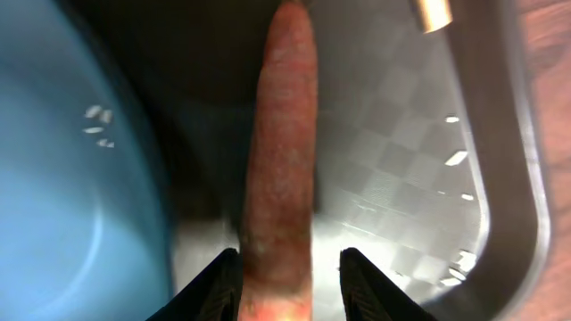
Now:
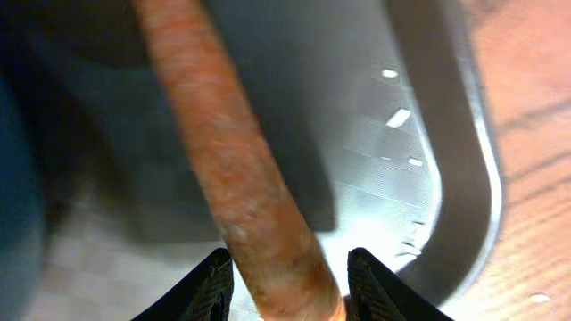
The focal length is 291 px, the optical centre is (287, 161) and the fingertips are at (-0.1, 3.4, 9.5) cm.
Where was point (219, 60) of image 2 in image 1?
[309, 105]
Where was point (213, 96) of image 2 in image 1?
[292, 133]
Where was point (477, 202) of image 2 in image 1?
[524, 237]
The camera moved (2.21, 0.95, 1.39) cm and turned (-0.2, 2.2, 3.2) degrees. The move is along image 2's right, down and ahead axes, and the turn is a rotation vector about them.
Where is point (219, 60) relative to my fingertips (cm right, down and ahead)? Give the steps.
Same point in image 1: (309, 105)
Lens distortion: small
Corrected for the turn = (309, 105) rotated by (0.2, -2.2, -3.2) degrees = (295, 103)
Shift in x = 295 − 219 = 76 px
Pixels from centre = 295 − 287 = 8 px
Depth = (focal length × move right − pixels from centre × move ahead) / shift = (291 × 2.21 − 8 × 1.39) / 76 = (643.11 − 11.12) / 76 = 631.99 / 76 = 8.3 cm
Right of the camera = (x − centre x) × depth / focal length = (219 − 287) × 8.3 / 291 = -1.9 cm
Down from the camera = (y − centre y) × depth / focal length = (60 − 161) × 8.3 / 291 = -2.9 cm
From the fingertips = (right, down, depth) − fingertips = (-1.9, -2.9, 8.3) − (-0.1, 3.4, 9.5) = (-1.8, -6.3, -1.2) cm
Would the fingertips close on that exact spot? no
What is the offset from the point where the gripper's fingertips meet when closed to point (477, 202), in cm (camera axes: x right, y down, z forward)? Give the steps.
Same point in image 1: (524, 237)
Lens distortion: small
Corrected for the turn = (524, 237) rotated by (0.2, -2.2, -3.2) degrees = (509, 221)
Shift in x = 509 − 477 = 32 px
Pixels from centre = 509 − 287 = 222 px
Depth = (focal length × move right − pixels from centre × move ahead) / shift = (291 × 2.21 − 222 × 1.39) / 32 = (643.11 − 308.58) / 32 = 334.53 / 32 = 10.5 cm
Right of the camera = (x − centre x) × depth / focal length = (477 − 287) × 10.5 / 291 = 6.9 cm
Down from the camera = (y − centre y) × depth / focal length = (202 − 161) × 10.5 / 291 = 1.5 cm
From the fingertips = (right, down, depth) − fingertips = (6.9, 1.5, 10.5) − (-0.1, 3.4, 9.5) = (7.0, -1.9, 1.0) cm
Would the fingertips close on that exact spot? no
